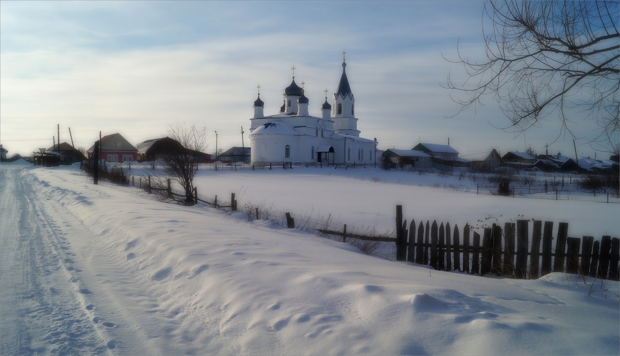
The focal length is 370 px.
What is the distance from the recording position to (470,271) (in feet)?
21.2

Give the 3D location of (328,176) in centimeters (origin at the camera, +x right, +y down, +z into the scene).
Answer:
(180, -11, 3600)

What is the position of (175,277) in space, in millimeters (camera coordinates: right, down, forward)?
(-1767, 1313, 4820)

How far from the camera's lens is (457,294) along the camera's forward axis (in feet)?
12.8

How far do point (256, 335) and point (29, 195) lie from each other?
16306mm

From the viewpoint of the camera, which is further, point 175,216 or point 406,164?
point 406,164

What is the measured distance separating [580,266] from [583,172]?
51.3m

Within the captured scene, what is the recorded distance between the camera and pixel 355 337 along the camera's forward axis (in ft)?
10.1

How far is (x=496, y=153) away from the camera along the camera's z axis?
67.4 metres

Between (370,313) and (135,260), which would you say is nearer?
(370,313)

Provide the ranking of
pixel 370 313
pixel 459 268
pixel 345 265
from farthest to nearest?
pixel 459 268
pixel 345 265
pixel 370 313

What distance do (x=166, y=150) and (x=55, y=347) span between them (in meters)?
15.7

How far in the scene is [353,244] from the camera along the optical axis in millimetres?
8469

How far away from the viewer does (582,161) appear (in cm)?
5919

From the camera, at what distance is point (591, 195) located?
23.0 metres

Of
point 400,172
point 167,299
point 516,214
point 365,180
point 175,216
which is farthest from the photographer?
point 400,172

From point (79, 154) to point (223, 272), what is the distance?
69391mm

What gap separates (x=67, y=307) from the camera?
13.0ft

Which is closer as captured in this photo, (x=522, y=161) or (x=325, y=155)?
(x=325, y=155)

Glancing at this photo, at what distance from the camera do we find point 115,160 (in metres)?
60.2

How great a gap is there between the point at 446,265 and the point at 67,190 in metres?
16.5

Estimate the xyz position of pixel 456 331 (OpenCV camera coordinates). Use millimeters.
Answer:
(1198, 1252, 2992)

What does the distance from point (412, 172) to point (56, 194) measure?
38046 mm
